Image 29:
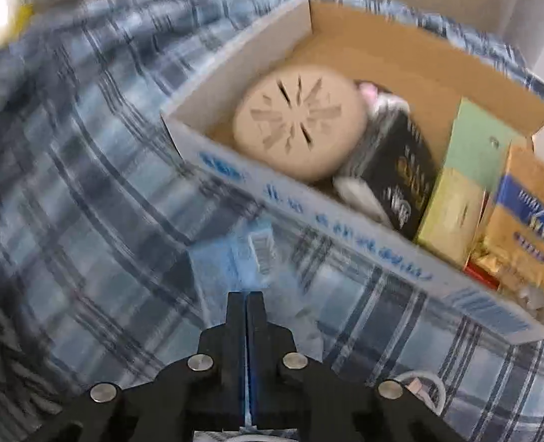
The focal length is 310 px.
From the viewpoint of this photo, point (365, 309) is 15 cm away.
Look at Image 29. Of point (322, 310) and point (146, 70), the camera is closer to point (322, 310).
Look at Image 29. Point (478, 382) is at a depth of 12 cm.
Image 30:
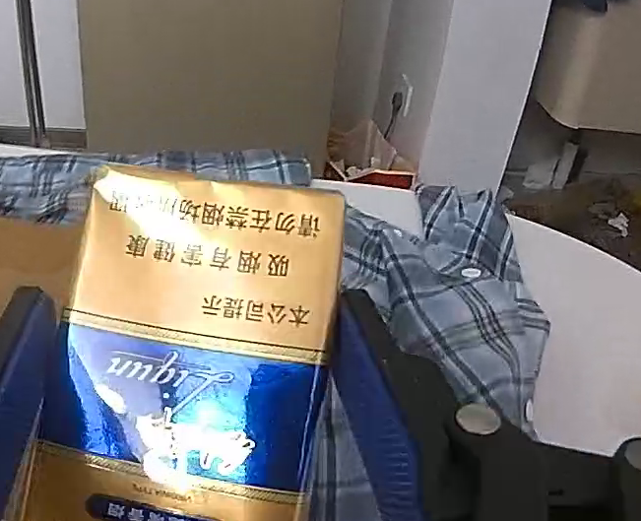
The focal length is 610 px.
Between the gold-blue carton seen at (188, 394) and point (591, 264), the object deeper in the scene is point (591, 264).
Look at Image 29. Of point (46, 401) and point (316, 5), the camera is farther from point (316, 5).
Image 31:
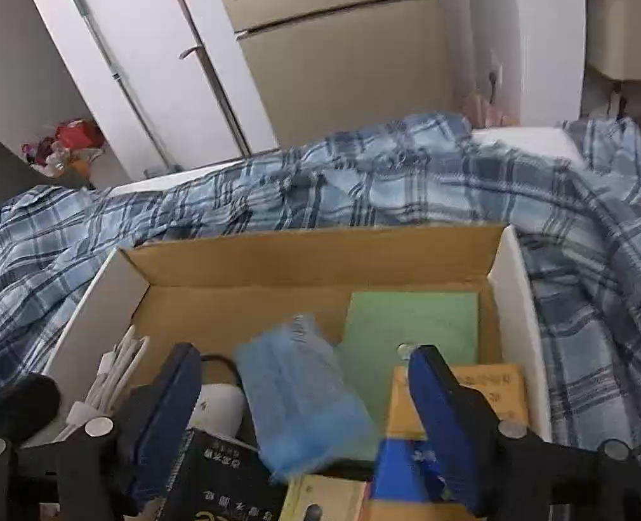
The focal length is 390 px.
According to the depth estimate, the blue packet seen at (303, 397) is 15 cm from the camera.
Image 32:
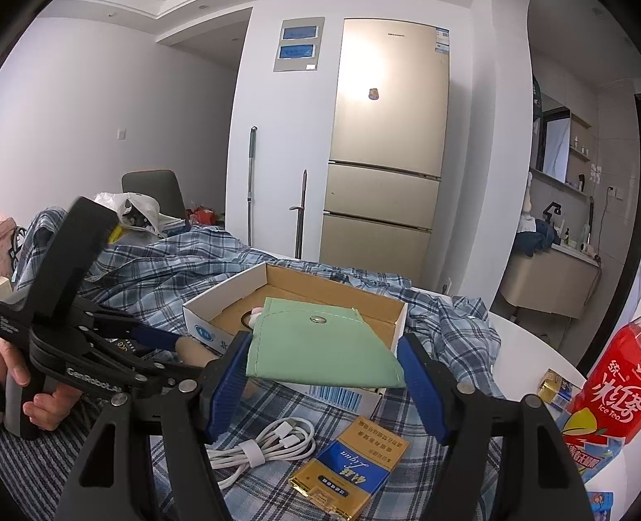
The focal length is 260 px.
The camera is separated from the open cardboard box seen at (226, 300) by 34 cm.
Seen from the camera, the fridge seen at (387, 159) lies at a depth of 106 cm.
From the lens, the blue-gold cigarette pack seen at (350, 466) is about 14 cm away.
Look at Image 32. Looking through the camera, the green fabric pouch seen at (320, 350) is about 12 cm away.
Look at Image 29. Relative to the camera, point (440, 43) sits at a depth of 19 cm.
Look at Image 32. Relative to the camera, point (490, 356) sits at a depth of 26 cm.
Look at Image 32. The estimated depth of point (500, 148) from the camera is 94 cm.
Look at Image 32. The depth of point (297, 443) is 17 cm.
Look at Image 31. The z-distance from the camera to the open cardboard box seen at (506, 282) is 17 cm.
